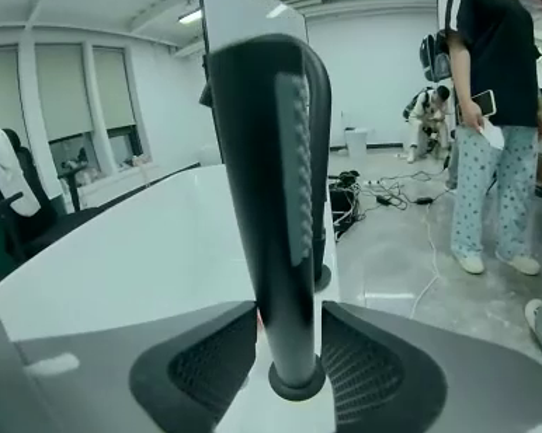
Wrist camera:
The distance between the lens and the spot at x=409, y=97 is 3.00 meters.
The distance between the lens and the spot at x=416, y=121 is 2.41 meters.
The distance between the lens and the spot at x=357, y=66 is 3.06 meters.
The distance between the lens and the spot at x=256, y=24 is 1.15 meters.
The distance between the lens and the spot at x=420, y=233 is 1.17 meters.
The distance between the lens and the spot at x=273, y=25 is 1.27 meters.
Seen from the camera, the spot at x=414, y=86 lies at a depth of 2.86 meters.
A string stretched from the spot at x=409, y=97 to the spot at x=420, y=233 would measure 3.25 meters.
